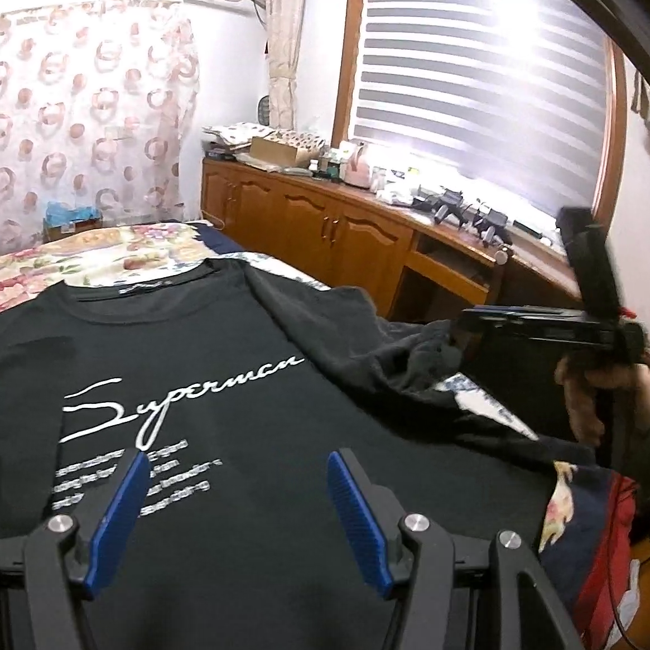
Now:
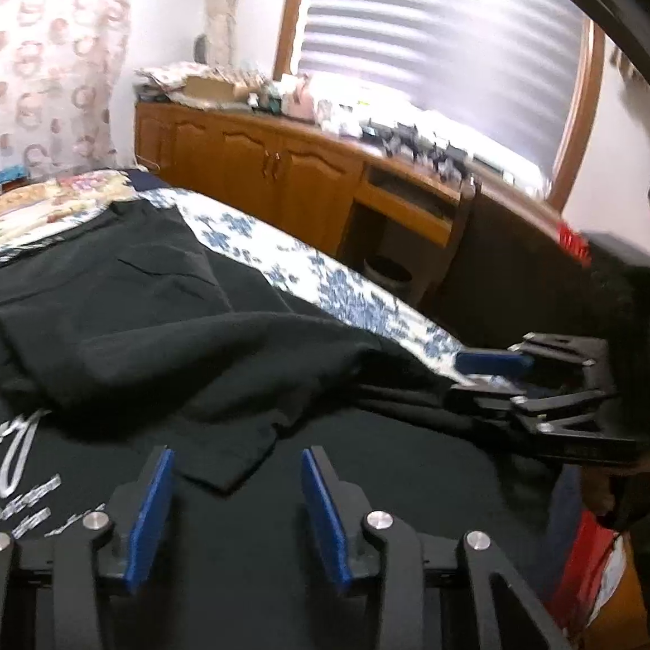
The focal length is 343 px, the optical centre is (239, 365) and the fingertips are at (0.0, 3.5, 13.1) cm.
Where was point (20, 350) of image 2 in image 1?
[150, 359]
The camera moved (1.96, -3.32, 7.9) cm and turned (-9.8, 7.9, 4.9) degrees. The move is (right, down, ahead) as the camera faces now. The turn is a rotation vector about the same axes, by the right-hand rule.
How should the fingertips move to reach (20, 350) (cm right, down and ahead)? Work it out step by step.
Match in image 1: (150, 359)
Lens distortion: too large to triangulate
Estimated depth ~ 13.7 cm
Right of the camera ~ -10.2 cm
Down from the camera ~ -0.7 cm
From the fingertips = (right, down, depth) - fingertips = (-10.2, -0.7, 13.7) - (0.0, 3.5, 13.1) = (-10.2, -4.2, 0.6) cm
Is that point where the fingertips would close? no
